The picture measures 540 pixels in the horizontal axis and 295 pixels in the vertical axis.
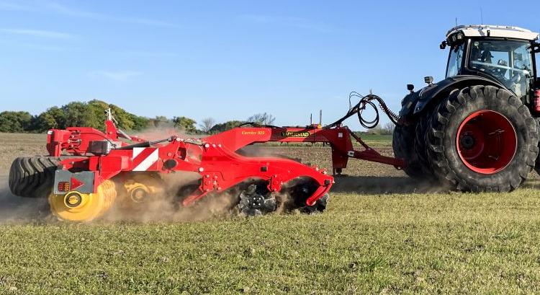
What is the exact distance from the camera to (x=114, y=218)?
5.48 metres

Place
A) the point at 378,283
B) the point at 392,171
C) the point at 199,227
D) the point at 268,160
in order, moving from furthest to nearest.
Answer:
the point at 392,171 > the point at 268,160 > the point at 199,227 > the point at 378,283

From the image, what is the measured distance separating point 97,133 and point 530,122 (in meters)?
6.58

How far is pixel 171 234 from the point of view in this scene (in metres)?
4.65

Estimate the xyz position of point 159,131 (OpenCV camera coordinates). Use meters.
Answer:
(-1.86, -0.27, 8.00)

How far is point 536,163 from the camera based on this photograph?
326 inches

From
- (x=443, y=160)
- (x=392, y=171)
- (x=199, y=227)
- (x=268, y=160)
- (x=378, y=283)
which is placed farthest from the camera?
(x=392, y=171)

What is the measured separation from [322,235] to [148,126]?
204 inches

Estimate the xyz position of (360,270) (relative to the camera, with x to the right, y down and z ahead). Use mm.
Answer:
(653, 884, 3436)

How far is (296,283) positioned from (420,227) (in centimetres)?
212

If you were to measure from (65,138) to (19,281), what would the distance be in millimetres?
3223

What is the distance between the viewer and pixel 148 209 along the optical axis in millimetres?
5684

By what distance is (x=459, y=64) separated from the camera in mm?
8531

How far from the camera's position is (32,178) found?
18.5 ft

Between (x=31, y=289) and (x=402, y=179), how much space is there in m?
7.47

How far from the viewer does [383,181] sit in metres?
9.11

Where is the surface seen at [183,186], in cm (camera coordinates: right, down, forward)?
(-109, 49, 601)

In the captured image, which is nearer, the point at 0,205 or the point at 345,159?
the point at 0,205

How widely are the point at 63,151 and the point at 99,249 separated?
108 inches

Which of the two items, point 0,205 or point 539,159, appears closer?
point 0,205

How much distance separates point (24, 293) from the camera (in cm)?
304

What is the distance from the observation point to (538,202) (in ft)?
21.7
